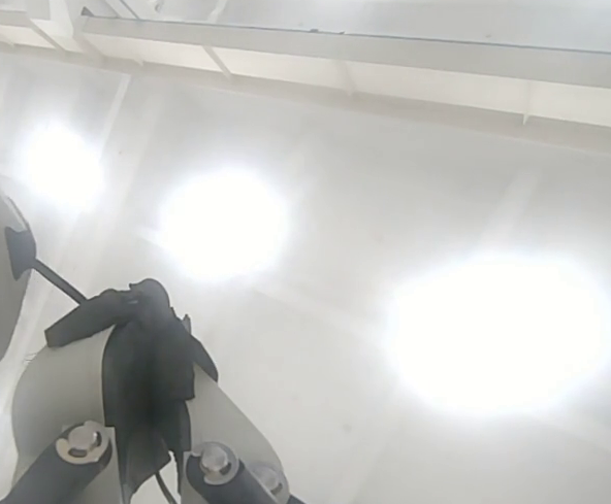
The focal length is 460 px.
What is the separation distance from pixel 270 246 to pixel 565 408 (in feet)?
10.741

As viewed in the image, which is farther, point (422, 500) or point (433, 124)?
point (433, 124)

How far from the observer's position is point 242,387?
17.888 feet

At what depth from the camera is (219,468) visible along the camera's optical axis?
83 mm

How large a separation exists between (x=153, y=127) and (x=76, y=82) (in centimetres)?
128.2

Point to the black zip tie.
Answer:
[59,279]

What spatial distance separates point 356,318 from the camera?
5.534 metres

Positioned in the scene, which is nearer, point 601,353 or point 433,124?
point 601,353

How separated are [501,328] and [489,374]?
0.468m

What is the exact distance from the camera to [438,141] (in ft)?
18.889

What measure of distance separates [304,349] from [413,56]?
3.020 metres

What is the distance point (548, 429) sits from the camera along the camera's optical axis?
5045 millimetres

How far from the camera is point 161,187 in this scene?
606.5 cm

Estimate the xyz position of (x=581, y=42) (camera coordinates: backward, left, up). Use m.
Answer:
(-5.107, -2.074, 1.602)

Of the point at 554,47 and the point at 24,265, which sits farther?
the point at 554,47

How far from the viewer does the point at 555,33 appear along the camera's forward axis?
203.08 inches

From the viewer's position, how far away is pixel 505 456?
5.049 m

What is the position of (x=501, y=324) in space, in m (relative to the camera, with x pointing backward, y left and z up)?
(-5.240, -1.778, -0.784)
